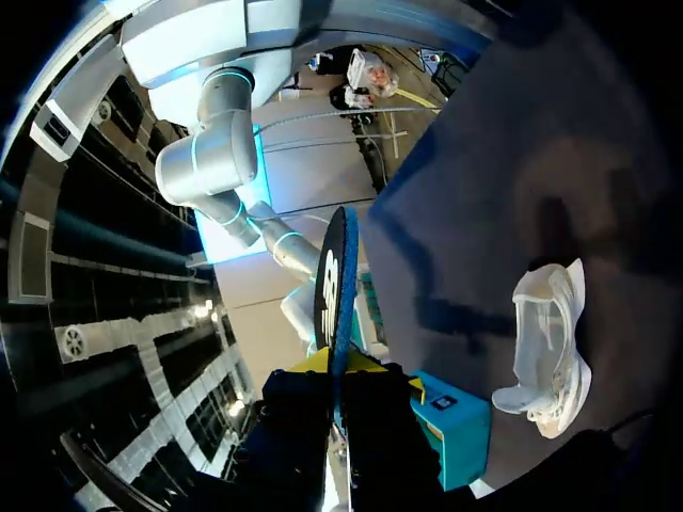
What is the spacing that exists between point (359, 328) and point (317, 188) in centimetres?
145.4

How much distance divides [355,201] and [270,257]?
1.066 meters

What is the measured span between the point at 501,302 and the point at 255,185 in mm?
1715

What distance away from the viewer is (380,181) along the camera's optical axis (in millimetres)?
2333

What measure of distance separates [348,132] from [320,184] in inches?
32.02

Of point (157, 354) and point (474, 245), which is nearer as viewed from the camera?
point (474, 245)

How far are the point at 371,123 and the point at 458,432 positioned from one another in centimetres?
267.4

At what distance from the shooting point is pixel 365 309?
5.870ft

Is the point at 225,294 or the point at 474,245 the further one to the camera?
the point at 225,294

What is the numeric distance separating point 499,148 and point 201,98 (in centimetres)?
57.1

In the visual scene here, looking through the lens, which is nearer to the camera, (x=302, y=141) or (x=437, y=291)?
(x=437, y=291)

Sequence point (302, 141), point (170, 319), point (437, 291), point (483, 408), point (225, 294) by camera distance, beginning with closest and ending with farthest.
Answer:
1. point (483, 408)
2. point (437, 291)
3. point (225, 294)
4. point (302, 141)
5. point (170, 319)

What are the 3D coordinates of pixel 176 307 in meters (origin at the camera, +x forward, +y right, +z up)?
(4.553, -4.131, -1.176)

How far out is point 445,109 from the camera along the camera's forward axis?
1.133ft

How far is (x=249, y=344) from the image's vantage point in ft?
6.919

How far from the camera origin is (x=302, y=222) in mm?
2187

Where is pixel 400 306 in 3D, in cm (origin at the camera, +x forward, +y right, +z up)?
(79.1, 22.2, -16.5)

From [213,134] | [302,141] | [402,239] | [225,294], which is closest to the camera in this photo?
[213,134]

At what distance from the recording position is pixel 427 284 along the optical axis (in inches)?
23.31

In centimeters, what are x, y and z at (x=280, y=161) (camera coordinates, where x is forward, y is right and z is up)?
(221.2, -64.2, 107.8)

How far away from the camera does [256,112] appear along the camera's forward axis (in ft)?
7.268

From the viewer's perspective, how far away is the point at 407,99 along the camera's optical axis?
1473 millimetres

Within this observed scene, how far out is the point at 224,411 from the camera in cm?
529.7
